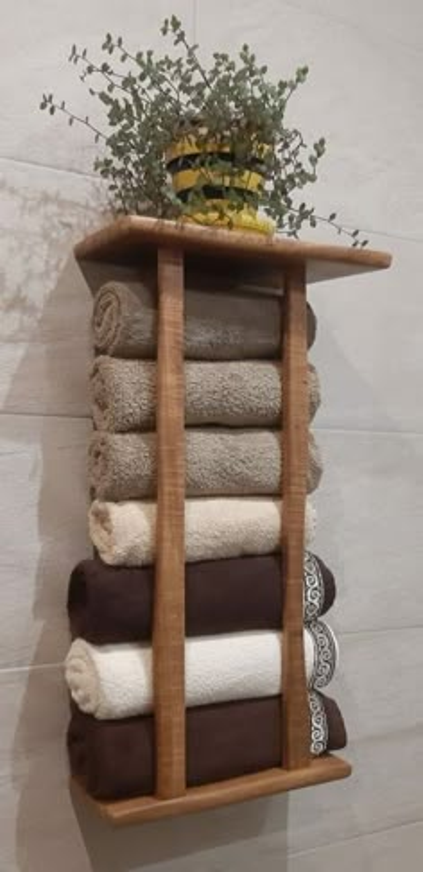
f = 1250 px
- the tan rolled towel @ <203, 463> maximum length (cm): 29
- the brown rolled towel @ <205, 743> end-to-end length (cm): 34
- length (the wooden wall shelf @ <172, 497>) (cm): 70
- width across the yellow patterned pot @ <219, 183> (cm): 13
